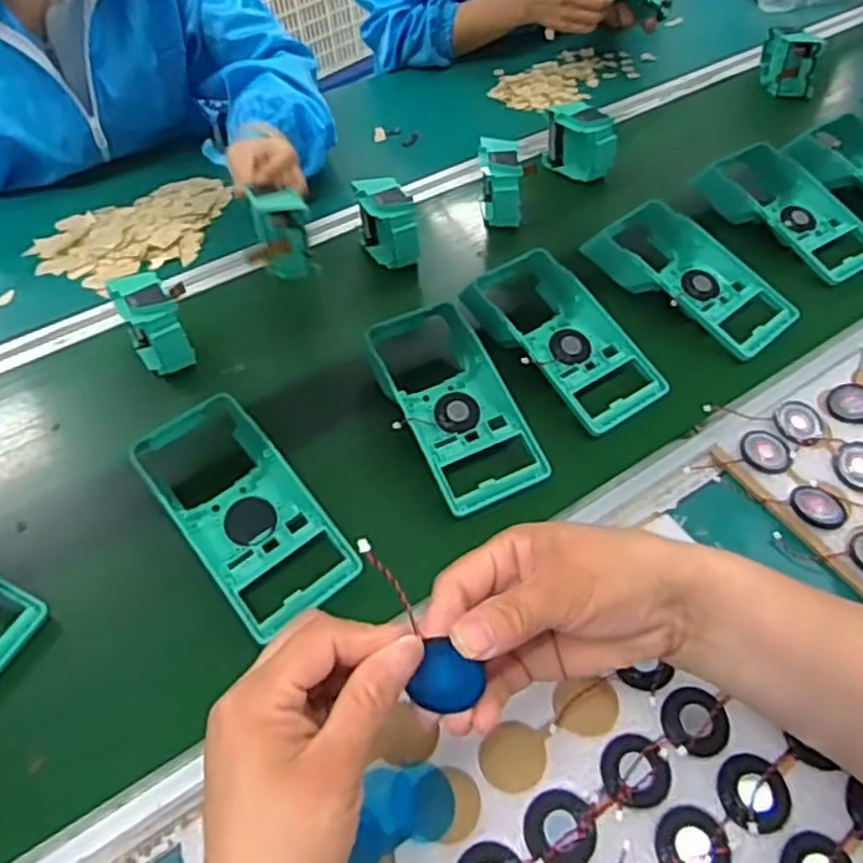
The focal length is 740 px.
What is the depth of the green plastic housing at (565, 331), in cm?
62.4
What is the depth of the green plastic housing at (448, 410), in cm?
57.6
